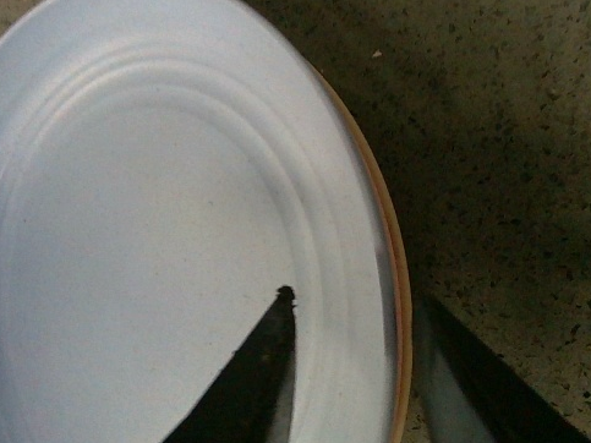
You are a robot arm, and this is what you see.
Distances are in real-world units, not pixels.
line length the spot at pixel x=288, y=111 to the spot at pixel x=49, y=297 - 131 mm
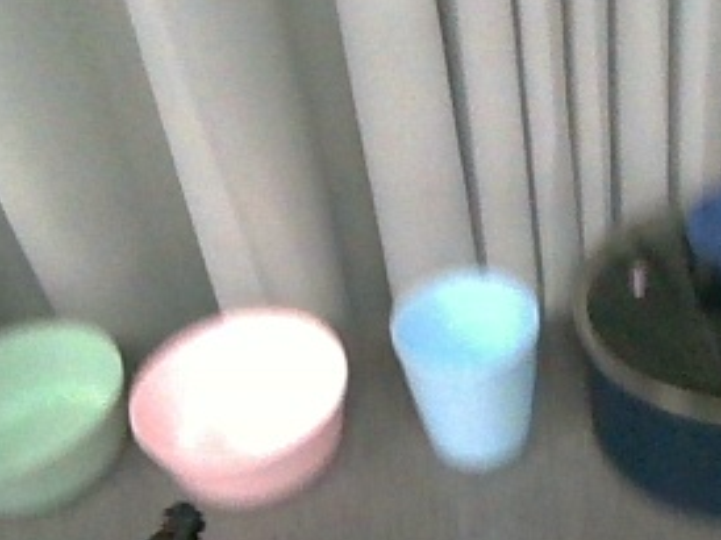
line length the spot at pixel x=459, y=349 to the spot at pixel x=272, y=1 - 207 mm
